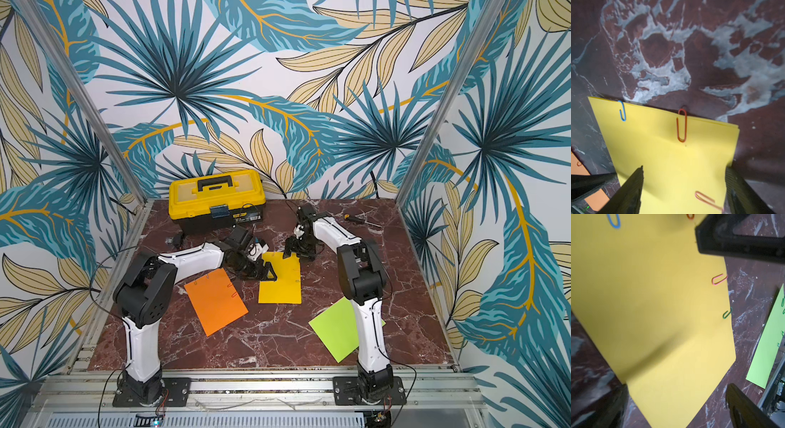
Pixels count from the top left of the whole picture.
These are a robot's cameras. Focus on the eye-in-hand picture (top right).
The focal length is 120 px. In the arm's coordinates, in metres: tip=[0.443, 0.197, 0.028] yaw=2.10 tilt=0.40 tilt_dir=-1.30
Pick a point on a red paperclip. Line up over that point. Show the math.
Red paperclip: at (681, 125)
Where the gripper would land: (690, 161)
Gap right in the image ≈ -0.008 m
Gap up in the image ≈ 0.032 m
Image right, in the arm's axes = (cos(yaw), sin(yaw)) = (cos(2.10), sin(2.10)) = (-0.505, 0.863)
Image up, in the arm's axes = (-sin(yaw), cos(yaw)) = (-0.863, -0.505)
Move = gap right * image right + gap up * image up = -0.008 * (-0.505, 0.863) + 0.032 * (-0.863, -0.505) = (-0.024, -0.023) m
Goal = tip + move = (0.443, 0.197) + (-0.024, -0.023) = (0.419, 0.174) m
Length of the move = sqrt((-0.024)^2 + (-0.023)^2) = 0.033 m
Lined up to begin with (within 0.02 m)? 0.033 >= 0.02, so no
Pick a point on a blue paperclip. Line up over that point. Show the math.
Blue paperclip: at (622, 113)
Where the gripper would land: (690, 161)
Gap right in the image ≈ -0.073 m
Gap up in the image ≈ 0.031 m
Image right, in the arm's axes = (cos(yaw), sin(yaw)) = (cos(2.10), sin(2.10)) = (-0.505, 0.863)
Image up, in the arm's axes = (-sin(yaw), cos(yaw)) = (-0.863, -0.505)
Move = gap right * image right + gap up * image up = -0.073 * (-0.505, 0.863) + 0.031 * (-0.863, -0.505) = (0.010, -0.079) m
Goal = tip + move = (0.443, 0.197) + (0.010, -0.079) = (0.453, 0.118) m
Length of the move = sqrt(0.010^2 + (-0.079)^2) = 0.080 m
Lined up to begin with (within 0.02 m)? 0.080 >= 0.02, so no
